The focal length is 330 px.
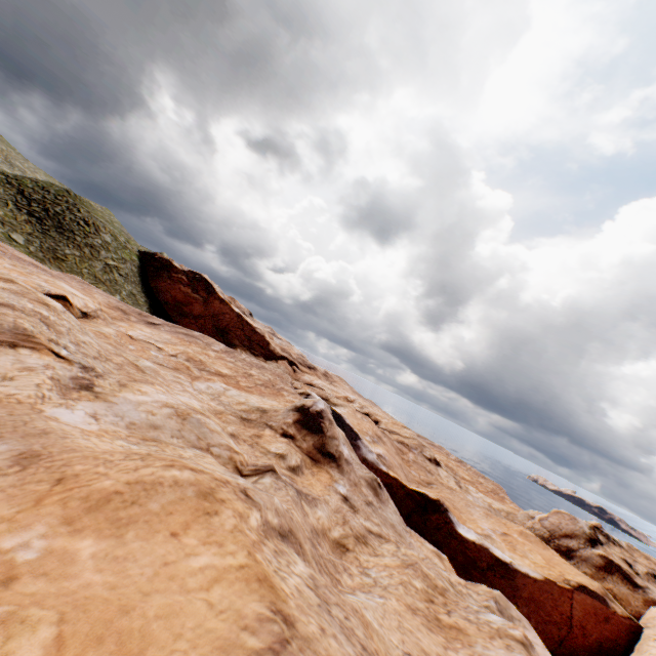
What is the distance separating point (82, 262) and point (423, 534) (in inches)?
1674

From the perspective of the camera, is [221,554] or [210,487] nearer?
[221,554]

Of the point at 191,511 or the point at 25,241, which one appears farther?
the point at 25,241

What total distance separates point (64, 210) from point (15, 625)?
48.2 metres

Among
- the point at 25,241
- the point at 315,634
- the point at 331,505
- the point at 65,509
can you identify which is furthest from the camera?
the point at 25,241

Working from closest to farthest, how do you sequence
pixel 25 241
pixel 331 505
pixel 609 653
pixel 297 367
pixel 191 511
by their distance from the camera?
1. pixel 191 511
2. pixel 331 505
3. pixel 609 653
4. pixel 25 241
5. pixel 297 367

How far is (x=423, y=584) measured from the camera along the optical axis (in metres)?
12.6

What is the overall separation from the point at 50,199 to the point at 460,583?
54.5 meters

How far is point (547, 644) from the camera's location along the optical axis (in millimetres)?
22500

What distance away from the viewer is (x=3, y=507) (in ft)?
18.4

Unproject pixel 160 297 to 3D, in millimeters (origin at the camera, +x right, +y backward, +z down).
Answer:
(-23120, -45250, -4171)

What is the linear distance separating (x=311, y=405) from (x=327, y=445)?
291cm

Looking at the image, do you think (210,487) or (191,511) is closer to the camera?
(191,511)

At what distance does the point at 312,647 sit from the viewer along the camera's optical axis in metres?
5.06

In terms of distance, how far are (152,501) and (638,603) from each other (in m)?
46.6

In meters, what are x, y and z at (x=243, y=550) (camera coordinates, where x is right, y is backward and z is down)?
(-1.69, -6.55, 4.46)

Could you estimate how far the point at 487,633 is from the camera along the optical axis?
35.8 ft

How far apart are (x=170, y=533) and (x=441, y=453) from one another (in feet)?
201

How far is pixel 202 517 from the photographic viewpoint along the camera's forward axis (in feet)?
23.5

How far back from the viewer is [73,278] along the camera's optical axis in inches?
1188

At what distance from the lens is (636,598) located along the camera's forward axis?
103 ft

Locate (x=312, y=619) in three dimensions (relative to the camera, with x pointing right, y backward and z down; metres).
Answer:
(-0.28, -5.87, 5.22)

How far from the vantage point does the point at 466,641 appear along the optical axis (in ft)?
33.7
